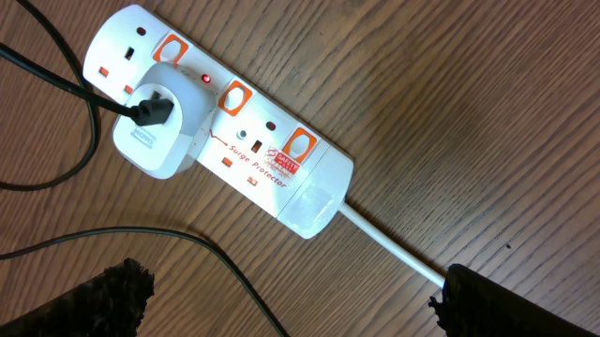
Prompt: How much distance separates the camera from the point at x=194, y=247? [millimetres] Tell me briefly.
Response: Approximately 262 mm.

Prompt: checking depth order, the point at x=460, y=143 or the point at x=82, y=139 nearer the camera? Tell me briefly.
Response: Should be the point at x=460, y=143.

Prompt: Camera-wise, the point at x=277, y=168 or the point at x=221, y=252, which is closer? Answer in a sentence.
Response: That would be the point at x=277, y=168.

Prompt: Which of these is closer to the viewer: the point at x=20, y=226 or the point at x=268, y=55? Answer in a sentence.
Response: The nearer one is the point at x=268, y=55.

